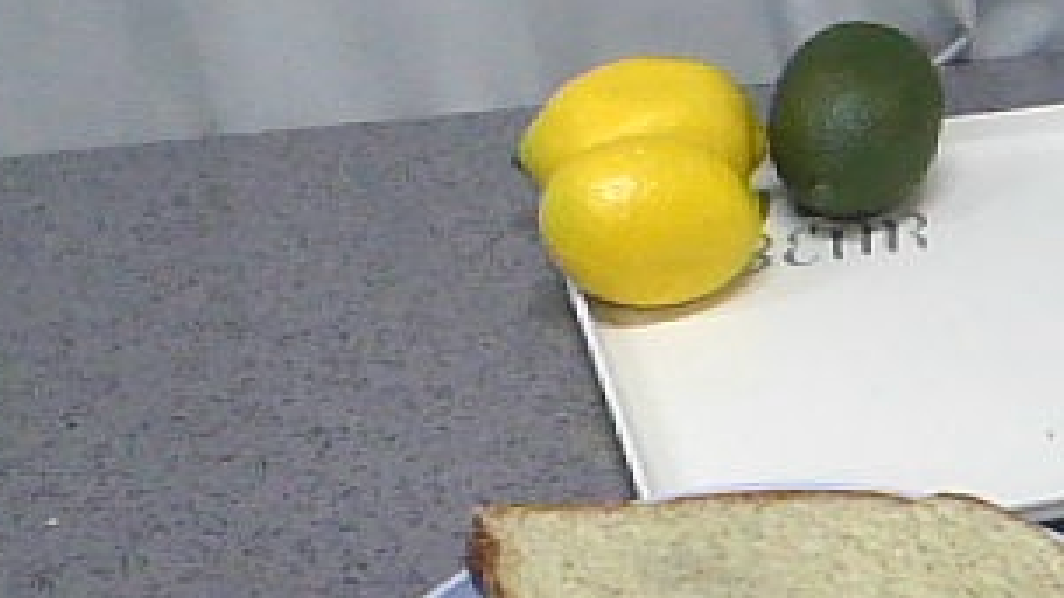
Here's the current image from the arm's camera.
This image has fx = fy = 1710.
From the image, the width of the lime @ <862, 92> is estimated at 6.3 centimeters.
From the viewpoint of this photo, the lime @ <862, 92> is 62.7 centimeters away.
